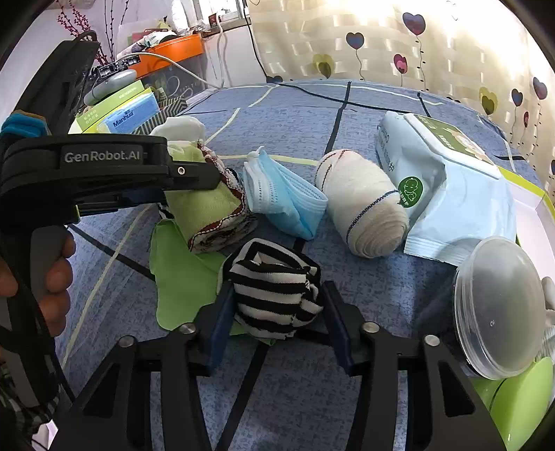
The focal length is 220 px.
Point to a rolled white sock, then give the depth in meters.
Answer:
[361,204], 0.112 meters

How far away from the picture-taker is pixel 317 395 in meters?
0.085

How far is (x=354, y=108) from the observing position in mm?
305

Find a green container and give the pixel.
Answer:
(515, 410)

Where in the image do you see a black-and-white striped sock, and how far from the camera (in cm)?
(274,288), 9.7 cm

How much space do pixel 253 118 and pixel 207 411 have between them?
1.147 ft

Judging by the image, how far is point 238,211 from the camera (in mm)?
136

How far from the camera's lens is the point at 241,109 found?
330mm

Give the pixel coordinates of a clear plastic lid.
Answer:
[498,309]

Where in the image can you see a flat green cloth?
[180,278]

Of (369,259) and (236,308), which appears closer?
(236,308)

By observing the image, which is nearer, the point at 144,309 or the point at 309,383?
the point at 309,383

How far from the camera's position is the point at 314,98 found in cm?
34.6

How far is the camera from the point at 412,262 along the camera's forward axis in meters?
0.125

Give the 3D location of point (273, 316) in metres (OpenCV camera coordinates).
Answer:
(-0.002, 0.043, 0.096)

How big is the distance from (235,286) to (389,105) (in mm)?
397

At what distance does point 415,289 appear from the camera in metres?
0.113

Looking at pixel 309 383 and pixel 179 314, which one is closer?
pixel 309 383

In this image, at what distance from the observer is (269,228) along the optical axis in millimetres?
160

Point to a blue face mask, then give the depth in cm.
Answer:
[285,201], 12.4 cm

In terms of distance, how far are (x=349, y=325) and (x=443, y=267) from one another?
9.8cm

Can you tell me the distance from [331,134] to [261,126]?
10.2 cm

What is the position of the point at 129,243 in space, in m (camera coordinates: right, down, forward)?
(-0.144, 0.017, 0.173)
